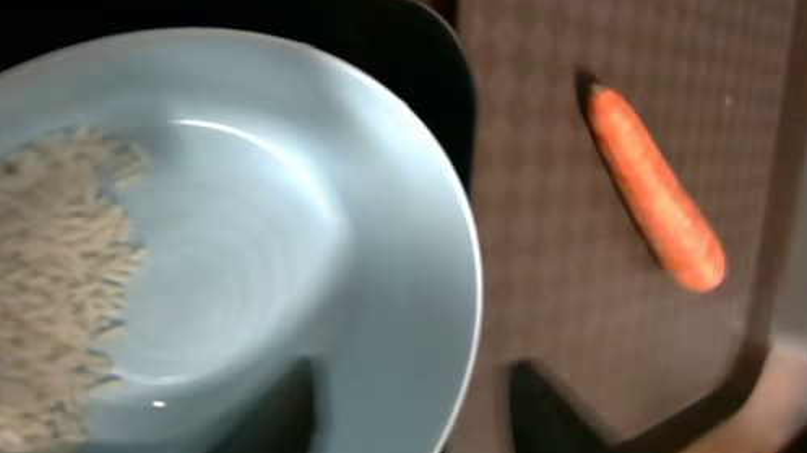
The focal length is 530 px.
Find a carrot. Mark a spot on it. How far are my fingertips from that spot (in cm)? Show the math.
Where the fingertips would meet: pixel (412, 385), depth ≈ 9.5 cm
Carrot: pixel (679, 232), depth ≈ 23.8 cm
Forward = object depth - fingertip depth = 23.8 - 9.5 = 14.3 cm
Right of the fingertips ≈ 12.0 cm
Down from the fingertips ≈ -1.8 cm
Total distance = √(forward² + right² + down²) = √(14.3² + 12.0² + (-1.8)²) = 18.8 cm
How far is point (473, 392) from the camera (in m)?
0.202
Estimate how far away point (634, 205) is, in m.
0.235
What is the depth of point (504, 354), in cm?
21.0
